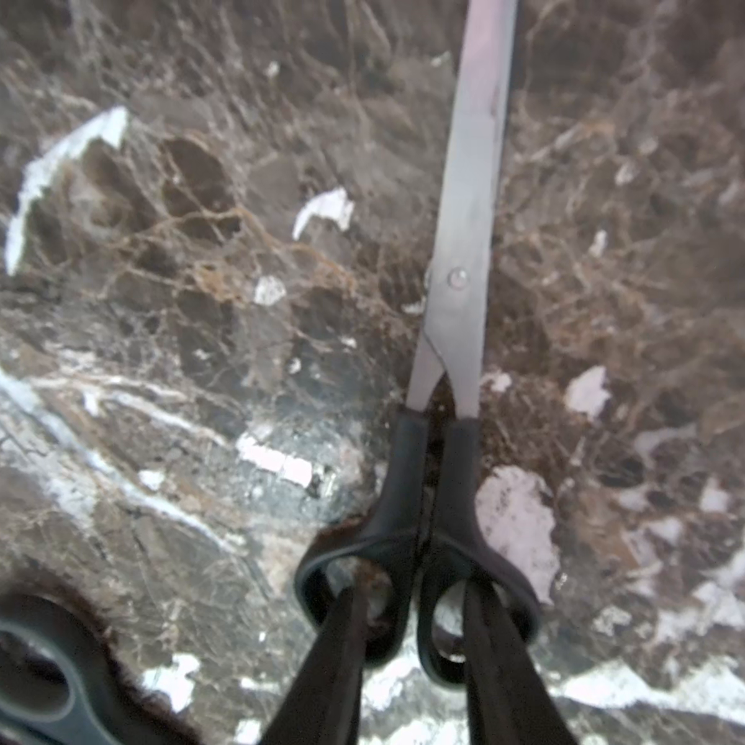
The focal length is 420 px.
Q: from the fingertips, is the top black-handled scissors at (441, 549) under 1 cm away
A: No B: Yes
A: A
